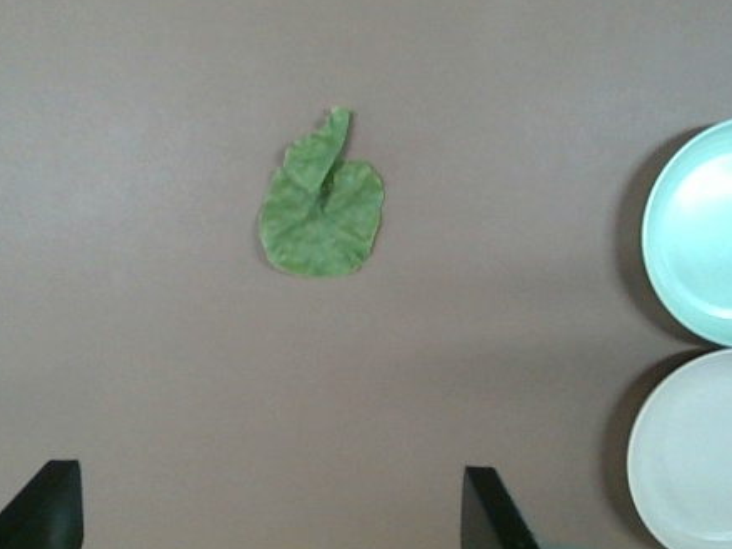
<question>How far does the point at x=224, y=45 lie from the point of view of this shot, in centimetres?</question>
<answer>Roughly 54.5 cm.</answer>
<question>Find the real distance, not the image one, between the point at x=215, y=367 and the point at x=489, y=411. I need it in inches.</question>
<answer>Roughly 9.8 in.</answer>
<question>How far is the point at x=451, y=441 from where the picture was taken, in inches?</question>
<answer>Roughly 23.4 in.</answer>
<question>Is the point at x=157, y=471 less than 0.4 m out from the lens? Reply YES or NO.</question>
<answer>NO.</answer>
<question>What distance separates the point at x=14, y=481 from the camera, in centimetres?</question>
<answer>Roughly 56.6 cm.</answer>
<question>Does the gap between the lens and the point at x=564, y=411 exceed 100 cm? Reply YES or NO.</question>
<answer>NO.</answer>
